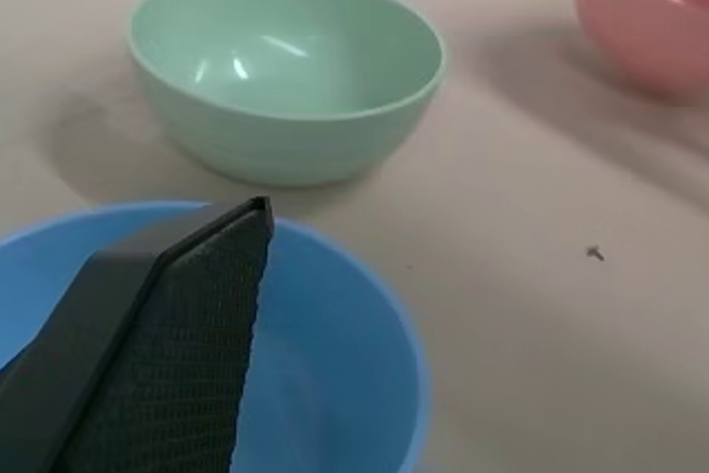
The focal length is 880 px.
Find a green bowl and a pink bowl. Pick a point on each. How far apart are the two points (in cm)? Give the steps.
Green bowl: pixel (288, 76), depth ~ 41.4 cm
Pink bowl: pixel (663, 7), depth ~ 44.2 cm
Difference in the image plane ~ 18.6 cm
Depth difference = 44.2 - 41.4 = 2.8 cm
Total distance = sqrt(difference in the image plane**2 + depth difference**2) = sqrt(18.6**2 + 2.8**2) = 18.8 cm
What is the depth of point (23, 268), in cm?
23.9
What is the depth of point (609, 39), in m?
0.473
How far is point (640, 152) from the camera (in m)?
0.433
